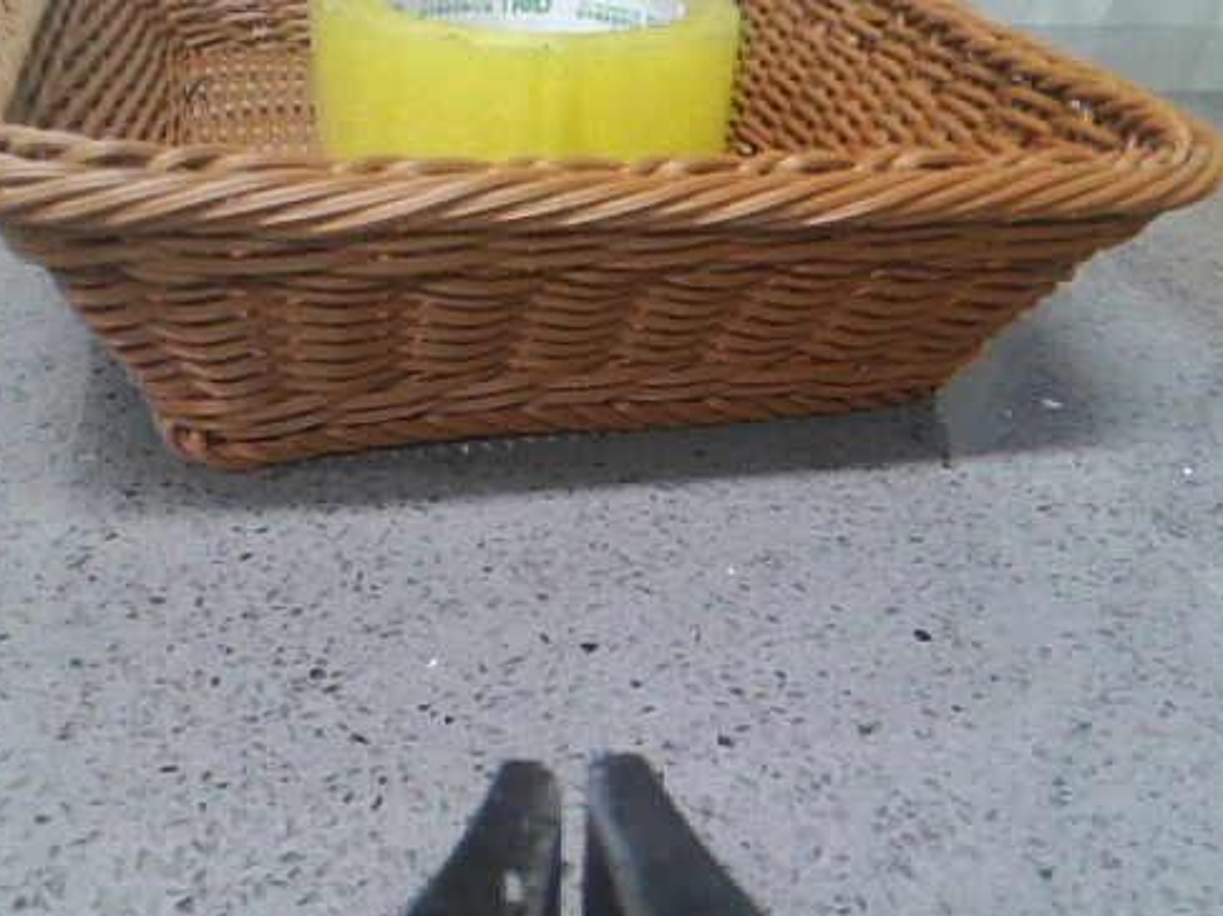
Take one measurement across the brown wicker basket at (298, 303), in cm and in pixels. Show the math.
Actual size ~ 20.1 cm
Opposite edges: (1, 234), (1136, 234)
Size in pixels = 1136 - 1 = 1135 px
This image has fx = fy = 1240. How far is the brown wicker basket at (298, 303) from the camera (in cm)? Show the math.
Depth = focal length * actual size / size in pixels = 1240 * 20.1 / 1135 = 22.0 cm
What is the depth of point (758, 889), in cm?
17.0
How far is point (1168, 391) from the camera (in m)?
0.305
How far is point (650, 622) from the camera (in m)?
0.216
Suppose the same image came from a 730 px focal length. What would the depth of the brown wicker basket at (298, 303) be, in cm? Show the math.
Depth = focal length * actual size / size in pixels = 730 * 20.1 / 1135 = 12.9 cm
